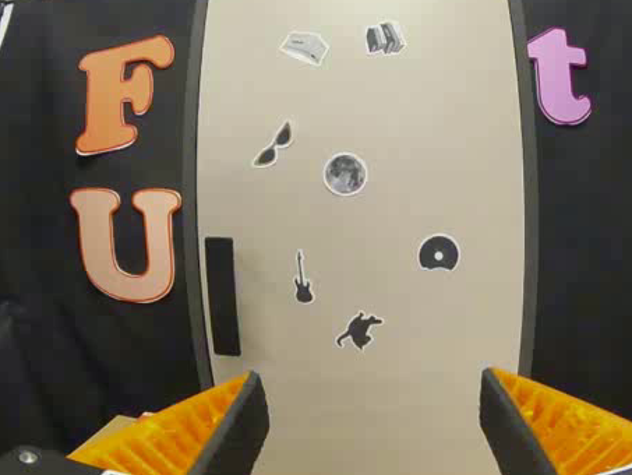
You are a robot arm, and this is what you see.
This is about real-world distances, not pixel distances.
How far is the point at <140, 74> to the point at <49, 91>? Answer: About 31.3 centimeters.
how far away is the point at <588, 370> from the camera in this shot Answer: About 99.9 centimeters.
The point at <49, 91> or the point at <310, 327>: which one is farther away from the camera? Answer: The point at <49, 91>.
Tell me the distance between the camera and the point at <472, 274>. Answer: About 48.6 centimeters.
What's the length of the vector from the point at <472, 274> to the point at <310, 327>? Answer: About 19.3 centimeters.
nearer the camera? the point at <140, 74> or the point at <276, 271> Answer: The point at <276, 271>.
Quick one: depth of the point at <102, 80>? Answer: About 104.1 centimeters.
